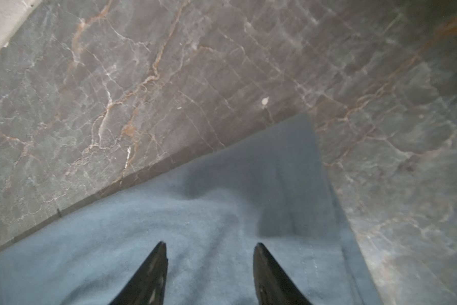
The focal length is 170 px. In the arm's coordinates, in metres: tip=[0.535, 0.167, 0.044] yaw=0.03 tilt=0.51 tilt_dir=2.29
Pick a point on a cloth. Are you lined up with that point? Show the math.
Cloth: at (254, 193)
Going straight down, the gripper lands at: (223, 224)
Offset right in the image ≈ 0.021 m
Offset up in the image ≈ 0.023 m
Image right, in the arm's axes = (cos(yaw), sin(yaw)) = (cos(0.03), sin(0.03)) = (1.000, 0.030)
Image up, in the arm's axes = (-sin(yaw), cos(yaw)) = (-0.030, 1.000)
Move = offset right × image right + offset up × image up = 0.021 × (1.000, 0.030) + 0.023 × (-0.030, 1.000) = (0.020, 0.024) m
Goal = tip + move = (0.535, 0.167) + (0.020, 0.024) = (0.555, 0.191) m
Distance to move = √(0.020² + 0.024²) = 0.031 m
Lined up (within 0.02 m)? 0.031 ≥ 0.02, so no
